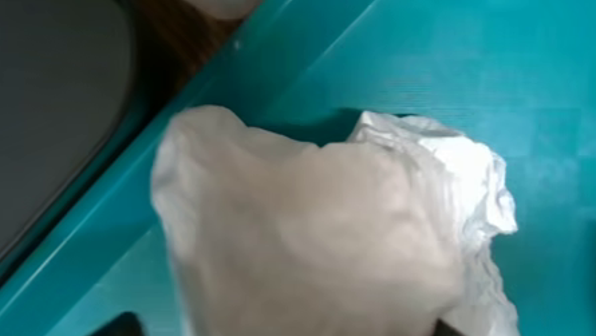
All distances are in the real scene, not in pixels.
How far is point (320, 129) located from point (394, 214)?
41mm

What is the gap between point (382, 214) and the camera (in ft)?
0.260

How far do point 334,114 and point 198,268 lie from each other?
5.4 centimetres

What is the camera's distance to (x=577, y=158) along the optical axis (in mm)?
114

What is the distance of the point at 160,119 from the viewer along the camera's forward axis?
0.100 meters

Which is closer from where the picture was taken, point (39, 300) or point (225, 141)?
point (225, 141)

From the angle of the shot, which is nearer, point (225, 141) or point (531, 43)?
point (225, 141)

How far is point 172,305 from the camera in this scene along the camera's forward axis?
12.0 cm

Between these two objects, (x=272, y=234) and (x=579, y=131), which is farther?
(x=579, y=131)

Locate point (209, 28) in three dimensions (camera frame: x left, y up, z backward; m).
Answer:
(0.023, 0.036, -0.114)

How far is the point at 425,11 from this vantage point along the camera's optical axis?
0.111 m

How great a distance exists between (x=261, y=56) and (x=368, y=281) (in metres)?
0.057

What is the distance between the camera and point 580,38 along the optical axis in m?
0.111

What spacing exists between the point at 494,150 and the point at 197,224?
7.9cm

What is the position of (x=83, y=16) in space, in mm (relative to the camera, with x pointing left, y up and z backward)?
(57, 40, -114)

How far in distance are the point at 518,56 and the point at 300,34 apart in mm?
56

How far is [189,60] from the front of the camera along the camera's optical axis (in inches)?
4.53

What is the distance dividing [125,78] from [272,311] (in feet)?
0.246

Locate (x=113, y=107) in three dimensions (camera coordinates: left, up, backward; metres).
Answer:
(0.050, 0.016, -0.116)

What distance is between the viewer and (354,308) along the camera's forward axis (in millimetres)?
78

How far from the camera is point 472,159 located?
0.310 feet
